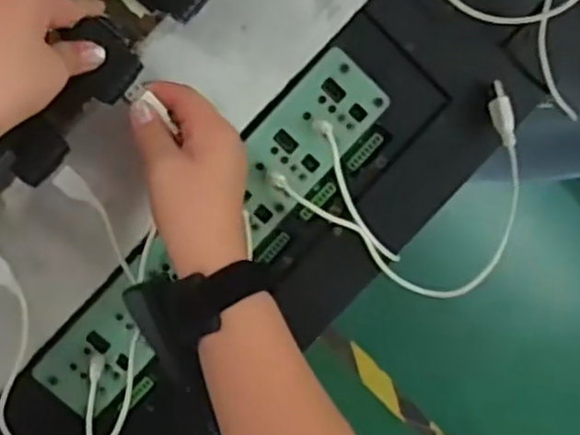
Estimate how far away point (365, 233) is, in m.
0.480
